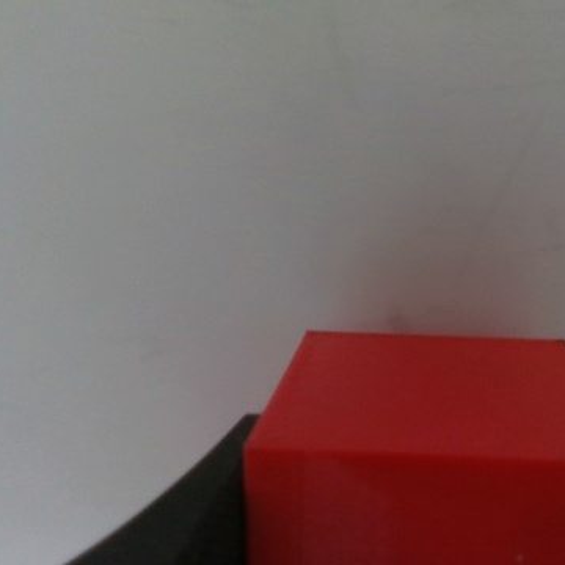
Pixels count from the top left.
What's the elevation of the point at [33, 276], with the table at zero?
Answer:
0.0 cm
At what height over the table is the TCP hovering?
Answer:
4.1 cm
